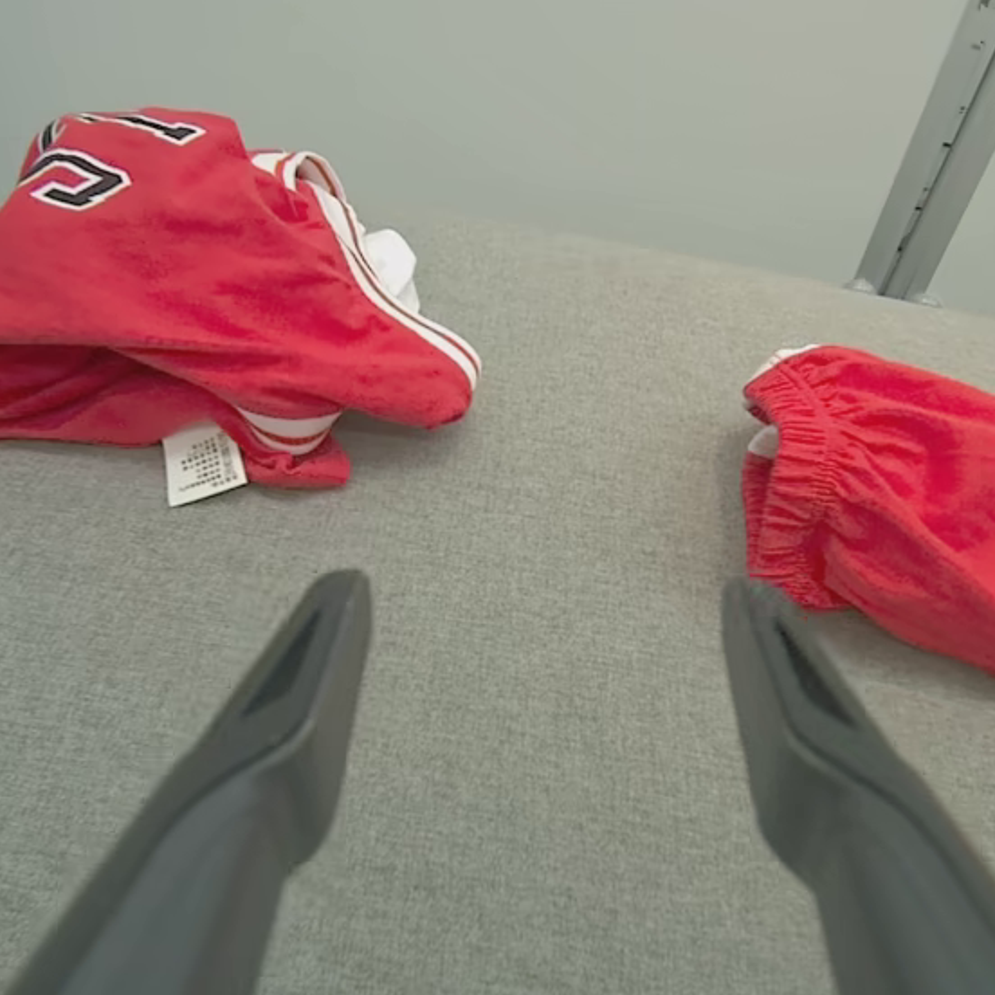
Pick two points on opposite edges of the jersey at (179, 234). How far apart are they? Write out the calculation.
True size ≈ 11.3 cm
Opposite edges: (151, 444), (197, 111)
Size in the image = √((197 − 151)² + (444 − 111)²) = 336 px
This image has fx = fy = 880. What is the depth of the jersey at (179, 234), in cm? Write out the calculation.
Distance from the camera = focal length × true size / size in the image = 880 × 11.3 / 336 = 29.6 cm
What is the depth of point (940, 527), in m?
0.261
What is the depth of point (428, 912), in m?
0.213
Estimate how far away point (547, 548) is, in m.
0.294
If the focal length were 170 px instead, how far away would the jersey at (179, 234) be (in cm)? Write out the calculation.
Distance from the camera = focal length × true size / size in the image = 170 × 11.3 / 336 = 5.7 cm
